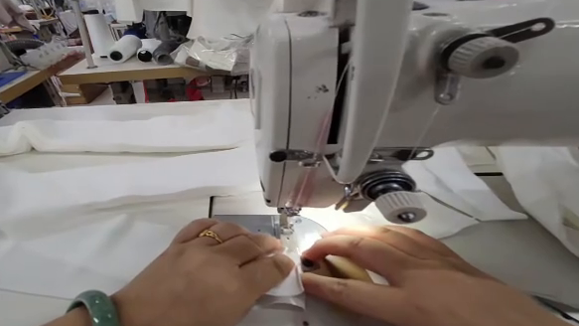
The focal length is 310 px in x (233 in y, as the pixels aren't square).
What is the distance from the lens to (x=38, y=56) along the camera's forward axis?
70.7 cm

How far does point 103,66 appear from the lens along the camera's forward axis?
0.77 meters

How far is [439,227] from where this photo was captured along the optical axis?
294 mm

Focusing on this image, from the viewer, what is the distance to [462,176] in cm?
36.1

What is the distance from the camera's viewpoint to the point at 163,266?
0.602ft

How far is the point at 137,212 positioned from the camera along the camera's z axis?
27.6 centimetres

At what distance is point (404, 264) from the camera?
0.21 m

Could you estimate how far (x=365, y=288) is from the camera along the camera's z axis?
209 mm

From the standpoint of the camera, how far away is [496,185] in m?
0.36
